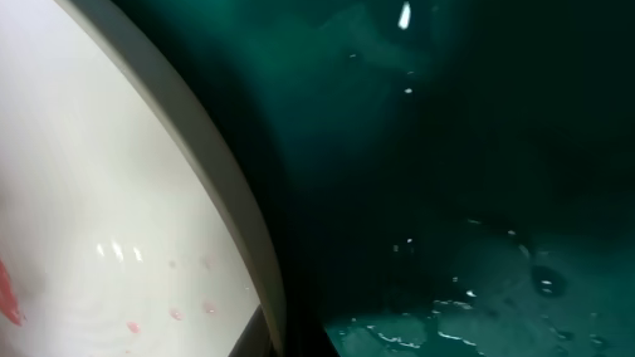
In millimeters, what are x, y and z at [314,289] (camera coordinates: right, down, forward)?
(-1, 26, 94)

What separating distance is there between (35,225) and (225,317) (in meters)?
0.065

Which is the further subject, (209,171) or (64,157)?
(64,157)

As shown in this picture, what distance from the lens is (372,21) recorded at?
65 mm

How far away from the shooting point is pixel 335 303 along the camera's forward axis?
0.309 feet

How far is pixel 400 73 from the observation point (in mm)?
67

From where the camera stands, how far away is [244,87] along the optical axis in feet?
0.253

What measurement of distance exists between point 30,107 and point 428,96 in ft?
0.301

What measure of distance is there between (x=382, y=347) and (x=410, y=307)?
0.050 ft

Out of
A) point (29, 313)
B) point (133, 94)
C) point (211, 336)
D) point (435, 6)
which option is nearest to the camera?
point (435, 6)

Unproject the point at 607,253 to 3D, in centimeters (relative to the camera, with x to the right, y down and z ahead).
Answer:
(4.7, 1.2, 7.0)

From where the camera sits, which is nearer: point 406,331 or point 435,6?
point 435,6

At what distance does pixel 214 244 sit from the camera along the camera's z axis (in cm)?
9.3

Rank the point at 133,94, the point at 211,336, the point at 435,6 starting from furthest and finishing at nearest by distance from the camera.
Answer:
the point at 211,336 → the point at 133,94 → the point at 435,6

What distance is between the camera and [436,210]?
0.250 ft

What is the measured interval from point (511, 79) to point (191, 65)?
0.184 ft

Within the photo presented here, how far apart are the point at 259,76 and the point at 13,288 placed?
0.427 ft

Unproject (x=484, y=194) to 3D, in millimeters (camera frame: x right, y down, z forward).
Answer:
(28, 3, 72)

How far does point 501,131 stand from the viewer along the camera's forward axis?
67mm

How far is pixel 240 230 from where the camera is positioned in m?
0.080

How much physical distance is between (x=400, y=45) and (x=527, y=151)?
0.026m

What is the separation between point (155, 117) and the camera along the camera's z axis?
0.083m
